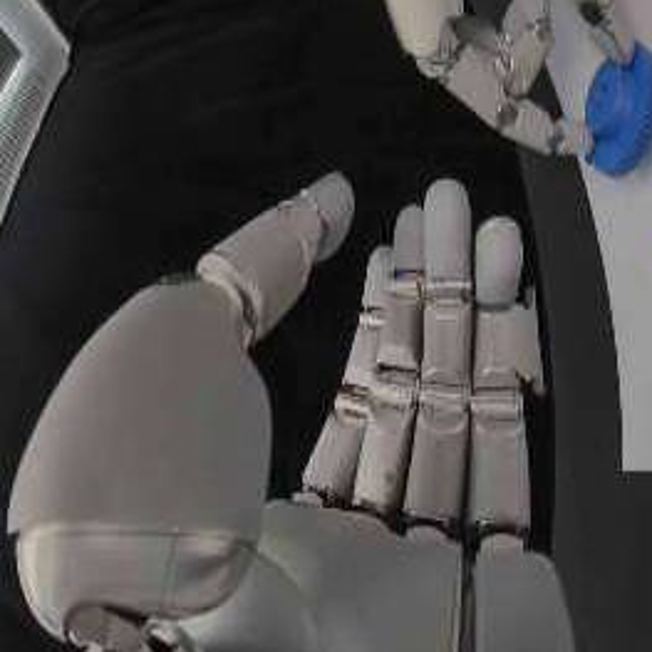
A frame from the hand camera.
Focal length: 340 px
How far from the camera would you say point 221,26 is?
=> The depth is 35.9 inches.
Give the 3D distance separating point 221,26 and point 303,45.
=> 13.8 inches
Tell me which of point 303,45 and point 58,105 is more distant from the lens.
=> Point 58,105 lies farther out.
